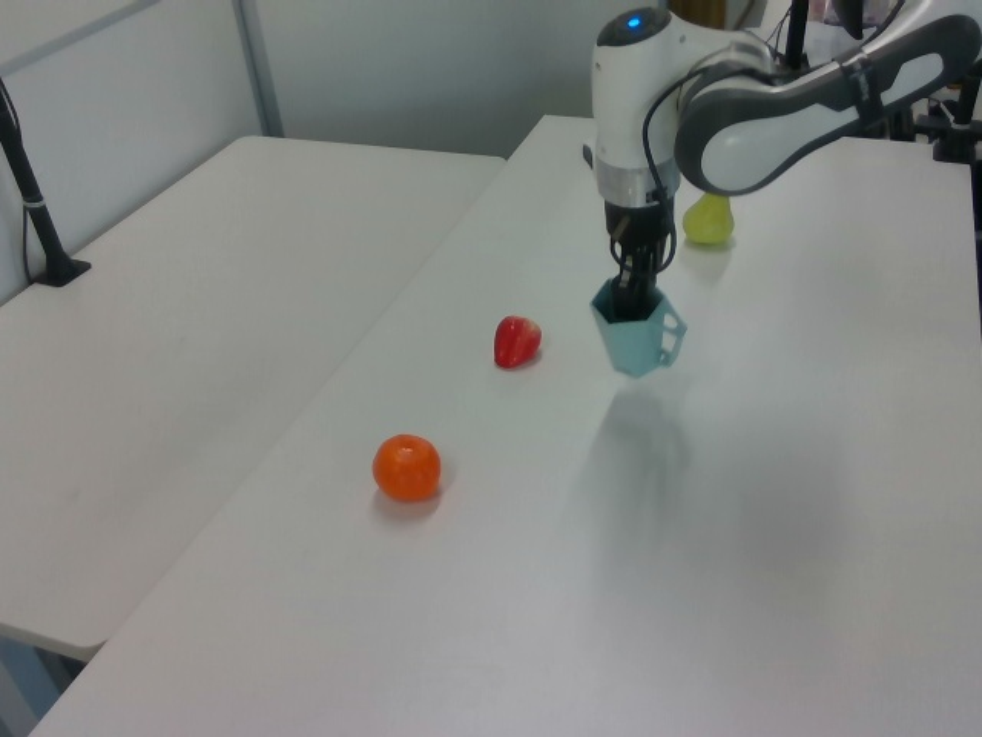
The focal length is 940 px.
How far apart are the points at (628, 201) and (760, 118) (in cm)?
19.0
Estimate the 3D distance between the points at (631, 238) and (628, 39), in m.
0.220
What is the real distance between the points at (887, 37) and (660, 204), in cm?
27.5
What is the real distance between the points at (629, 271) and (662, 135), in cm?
16.1
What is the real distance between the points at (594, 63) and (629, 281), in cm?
24.1
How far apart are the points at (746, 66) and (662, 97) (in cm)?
8.1
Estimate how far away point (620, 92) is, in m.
0.881
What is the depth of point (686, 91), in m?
0.871
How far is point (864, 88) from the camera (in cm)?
78.5
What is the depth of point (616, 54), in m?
0.862
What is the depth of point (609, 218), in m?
1.010
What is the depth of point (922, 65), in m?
0.774
